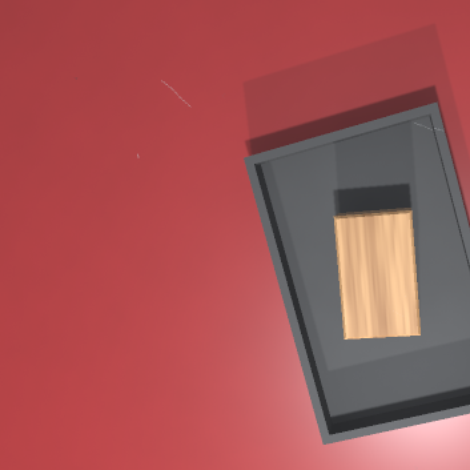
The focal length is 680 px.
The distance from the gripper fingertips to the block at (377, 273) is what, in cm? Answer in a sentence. Right now, the block at (377, 273) is 23.0 cm from the gripper tips.
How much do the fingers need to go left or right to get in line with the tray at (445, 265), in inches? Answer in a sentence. The side-to-side move that centers the gripper on the tray at (445, 265) is 3.0 in to the right.
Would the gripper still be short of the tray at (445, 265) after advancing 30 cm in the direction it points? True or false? False.
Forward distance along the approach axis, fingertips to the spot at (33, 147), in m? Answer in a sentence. Along the gripper's pointing direction, the spot at (33, 147) lies ahead of the fingertips by 0.289 m.
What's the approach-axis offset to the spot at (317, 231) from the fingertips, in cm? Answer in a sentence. The gripper's remaining advance to be level with the spot at (317, 231) is 25.0 cm.
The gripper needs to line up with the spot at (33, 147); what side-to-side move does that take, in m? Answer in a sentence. The sideways correction needed to align the end effector with the spot at (33, 147) is 0.157 m to the left.
